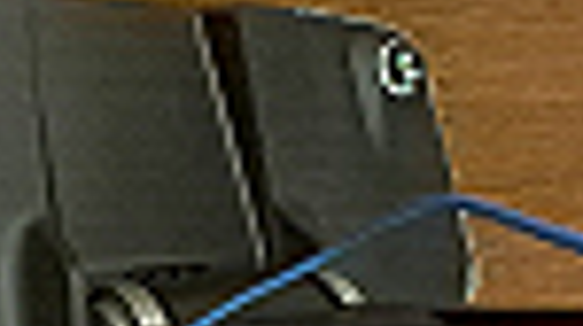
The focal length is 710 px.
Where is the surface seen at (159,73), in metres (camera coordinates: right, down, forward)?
(-0.114, -0.077, 0.601)

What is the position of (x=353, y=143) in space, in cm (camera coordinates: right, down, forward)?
(5.4, -1.7, 66.0)

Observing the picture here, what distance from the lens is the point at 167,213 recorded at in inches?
21.81

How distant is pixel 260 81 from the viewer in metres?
0.614

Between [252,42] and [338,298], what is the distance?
0.257m

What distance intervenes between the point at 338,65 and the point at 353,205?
13.4cm

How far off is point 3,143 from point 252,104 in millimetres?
222

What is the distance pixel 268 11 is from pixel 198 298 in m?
0.319

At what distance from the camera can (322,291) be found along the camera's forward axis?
477 mm

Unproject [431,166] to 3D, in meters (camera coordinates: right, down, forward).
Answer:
(0.134, 0.005, 0.719)

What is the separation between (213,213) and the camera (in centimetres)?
58.2

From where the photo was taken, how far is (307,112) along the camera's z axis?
0.636 metres

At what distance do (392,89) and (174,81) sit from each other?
0.219 meters

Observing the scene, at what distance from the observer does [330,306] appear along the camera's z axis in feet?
1.513

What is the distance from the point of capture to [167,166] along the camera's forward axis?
0.570m

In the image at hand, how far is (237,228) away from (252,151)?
67 millimetres

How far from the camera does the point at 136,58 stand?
59.3cm

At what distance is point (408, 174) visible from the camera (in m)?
0.695
